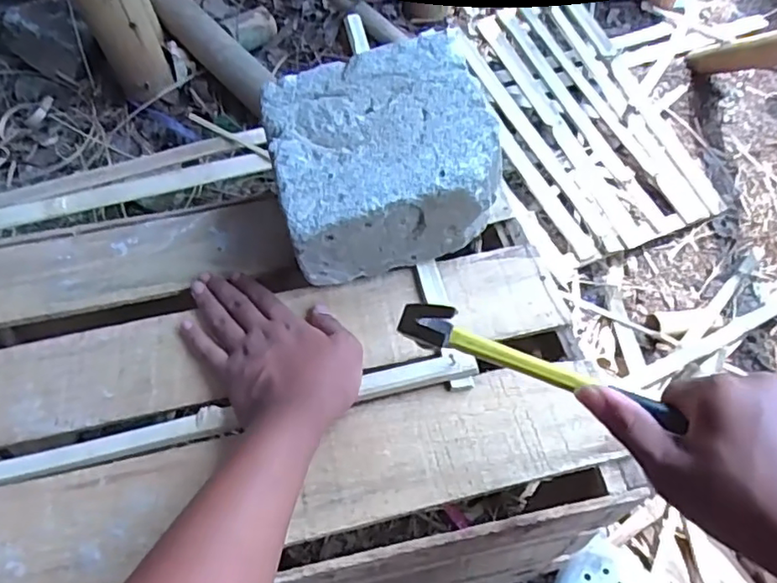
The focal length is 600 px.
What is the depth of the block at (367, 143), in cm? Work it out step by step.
Edges: (278, 191), (499, 125)
True span ≈ 21.1 cm
Span in pixels = sqrt((499 - 278)^2 + (191 - 125)^2) = 231 px
Depth = focal length * true span / span in pixels = 600 * 21.1 / 231 = 54.8 cm
